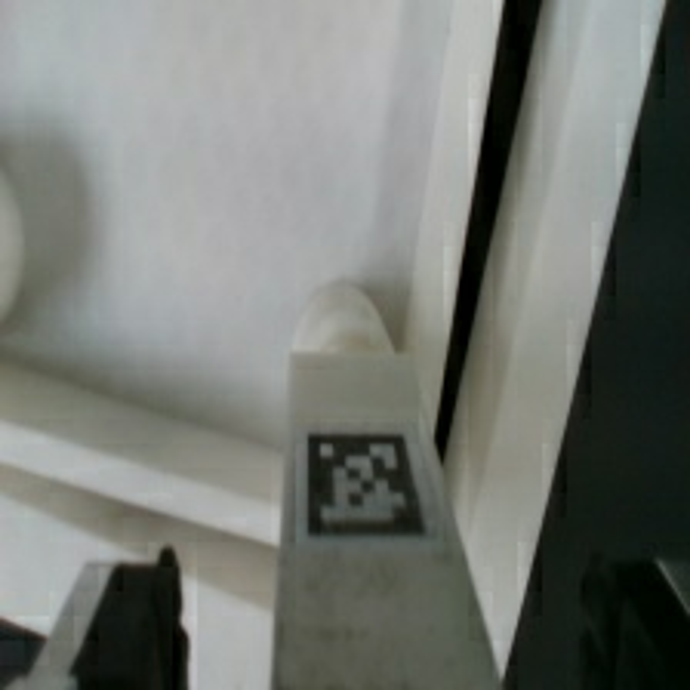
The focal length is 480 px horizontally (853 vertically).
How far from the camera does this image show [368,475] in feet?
0.302

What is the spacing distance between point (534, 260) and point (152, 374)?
0.385 ft

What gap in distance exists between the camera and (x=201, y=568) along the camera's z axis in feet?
0.454

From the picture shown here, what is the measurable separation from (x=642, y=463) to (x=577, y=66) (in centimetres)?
9.3

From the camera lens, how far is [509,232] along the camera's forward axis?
0.139 meters

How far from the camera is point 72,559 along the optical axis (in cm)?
13.3

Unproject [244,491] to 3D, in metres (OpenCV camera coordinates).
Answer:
(-0.030, 0.024, 0.139)

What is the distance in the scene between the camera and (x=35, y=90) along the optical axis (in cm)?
14.2

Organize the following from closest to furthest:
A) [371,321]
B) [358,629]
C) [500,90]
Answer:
1. [358,629]
2. [371,321]
3. [500,90]

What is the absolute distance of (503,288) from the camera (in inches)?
5.41

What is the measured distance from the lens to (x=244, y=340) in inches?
6.17

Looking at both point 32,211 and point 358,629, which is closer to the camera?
point 358,629

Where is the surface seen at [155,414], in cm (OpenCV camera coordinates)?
(-6.2, 1.3, 15.6)

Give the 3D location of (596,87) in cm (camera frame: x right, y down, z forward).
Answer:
(6.6, -3.8, 13.2)

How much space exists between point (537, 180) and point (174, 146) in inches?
4.18

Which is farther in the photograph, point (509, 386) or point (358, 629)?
point (509, 386)

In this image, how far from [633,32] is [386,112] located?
0.068 meters

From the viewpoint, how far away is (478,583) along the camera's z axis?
0.146m

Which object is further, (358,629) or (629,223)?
(629,223)

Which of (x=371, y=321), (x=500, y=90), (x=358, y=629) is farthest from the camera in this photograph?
(x=500, y=90)

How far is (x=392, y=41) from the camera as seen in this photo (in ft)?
0.494

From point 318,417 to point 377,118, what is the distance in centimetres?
7.1

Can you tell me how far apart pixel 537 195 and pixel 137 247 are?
118mm
